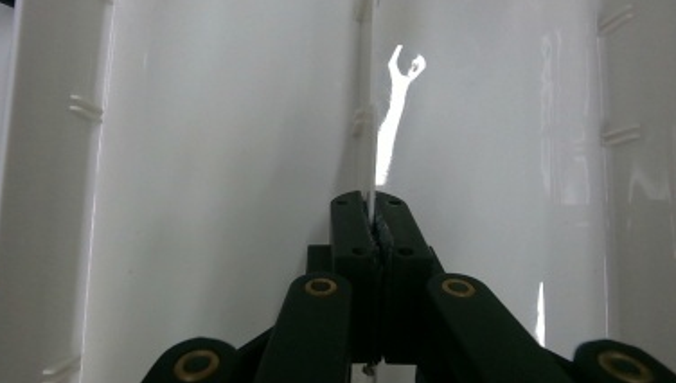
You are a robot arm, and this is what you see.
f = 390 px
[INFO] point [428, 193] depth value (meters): 0.146
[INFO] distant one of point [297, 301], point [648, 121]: point [648, 121]
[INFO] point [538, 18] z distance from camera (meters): 0.150
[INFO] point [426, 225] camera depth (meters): 0.145
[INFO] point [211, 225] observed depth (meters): 0.142
